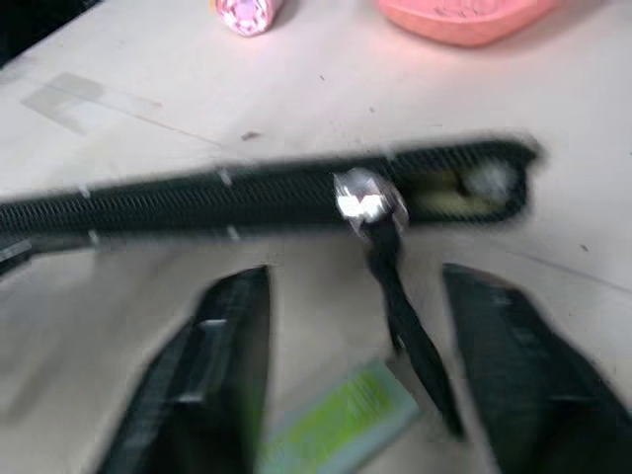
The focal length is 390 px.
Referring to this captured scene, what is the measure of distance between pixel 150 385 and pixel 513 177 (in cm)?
8.8

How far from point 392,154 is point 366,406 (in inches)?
3.25

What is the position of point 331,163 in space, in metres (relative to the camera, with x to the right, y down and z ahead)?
(0.005, -0.018, 0.096)

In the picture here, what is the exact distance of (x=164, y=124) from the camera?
29.4cm

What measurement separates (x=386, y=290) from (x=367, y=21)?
0.278 meters

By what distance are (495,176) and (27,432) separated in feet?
0.690

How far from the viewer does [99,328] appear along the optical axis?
0.193 meters

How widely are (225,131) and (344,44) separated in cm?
11.3

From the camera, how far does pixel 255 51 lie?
32.3 centimetres

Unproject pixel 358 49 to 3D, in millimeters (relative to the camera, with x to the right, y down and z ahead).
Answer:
(34, -137, 282)

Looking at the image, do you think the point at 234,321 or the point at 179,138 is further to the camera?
the point at 179,138

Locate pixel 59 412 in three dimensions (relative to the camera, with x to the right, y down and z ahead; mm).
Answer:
(-112, 77, 170)

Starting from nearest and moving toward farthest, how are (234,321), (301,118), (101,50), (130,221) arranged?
(234,321), (130,221), (301,118), (101,50)

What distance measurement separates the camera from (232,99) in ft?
0.949

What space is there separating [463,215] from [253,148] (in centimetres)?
17.8

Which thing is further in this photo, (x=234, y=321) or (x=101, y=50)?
(x=101, y=50)

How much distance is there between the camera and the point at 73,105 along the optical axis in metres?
0.364

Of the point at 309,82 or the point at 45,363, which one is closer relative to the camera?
the point at 45,363

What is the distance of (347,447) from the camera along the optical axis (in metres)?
0.124

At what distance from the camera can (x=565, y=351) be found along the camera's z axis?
66 mm

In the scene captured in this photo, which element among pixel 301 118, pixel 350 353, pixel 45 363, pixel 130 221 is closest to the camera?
pixel 130 221

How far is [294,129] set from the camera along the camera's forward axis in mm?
248

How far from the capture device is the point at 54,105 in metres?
0.377
